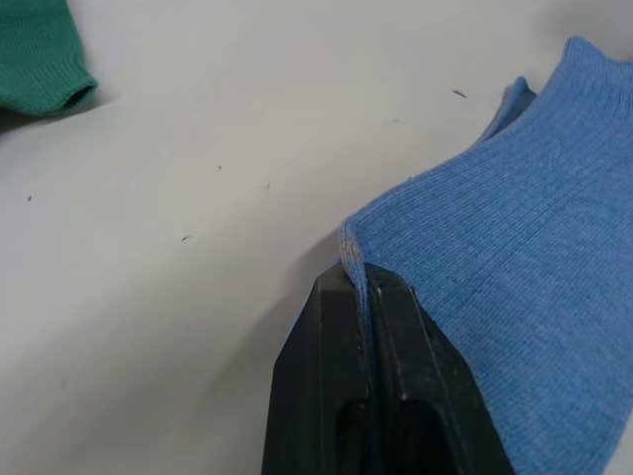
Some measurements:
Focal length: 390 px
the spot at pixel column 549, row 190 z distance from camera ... 13 cm
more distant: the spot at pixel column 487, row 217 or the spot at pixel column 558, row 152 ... The spot at pixel column 558, row 152
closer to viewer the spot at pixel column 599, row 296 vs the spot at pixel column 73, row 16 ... The spot at pixel column 599, row 296
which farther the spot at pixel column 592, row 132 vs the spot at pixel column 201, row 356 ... The spot at pixel column 592, row 132
